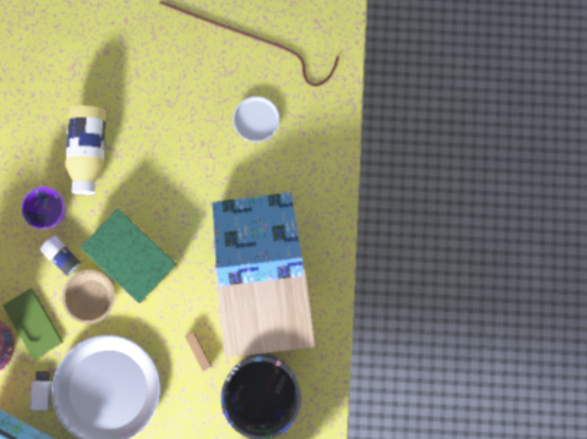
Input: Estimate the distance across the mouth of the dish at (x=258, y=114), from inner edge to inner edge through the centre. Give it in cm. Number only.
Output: 5.9
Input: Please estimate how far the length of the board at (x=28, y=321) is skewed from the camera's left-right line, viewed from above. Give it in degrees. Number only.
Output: 58
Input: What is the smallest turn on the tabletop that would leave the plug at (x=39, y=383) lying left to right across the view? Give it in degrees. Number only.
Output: 87
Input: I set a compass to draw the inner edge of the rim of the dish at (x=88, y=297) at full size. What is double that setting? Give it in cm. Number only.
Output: 6.1
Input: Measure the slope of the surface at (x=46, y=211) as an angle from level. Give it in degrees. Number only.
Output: 1
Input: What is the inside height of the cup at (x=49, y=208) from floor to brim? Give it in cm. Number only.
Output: 4.1
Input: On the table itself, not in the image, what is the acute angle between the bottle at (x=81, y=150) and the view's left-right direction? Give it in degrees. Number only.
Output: 89
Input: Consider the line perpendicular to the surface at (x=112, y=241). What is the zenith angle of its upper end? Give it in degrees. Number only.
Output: 0
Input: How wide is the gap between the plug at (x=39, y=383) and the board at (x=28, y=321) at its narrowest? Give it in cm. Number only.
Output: 1.4
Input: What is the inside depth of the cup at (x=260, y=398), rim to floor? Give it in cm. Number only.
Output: 7.8
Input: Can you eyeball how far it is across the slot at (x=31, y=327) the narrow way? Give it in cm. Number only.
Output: 2.1
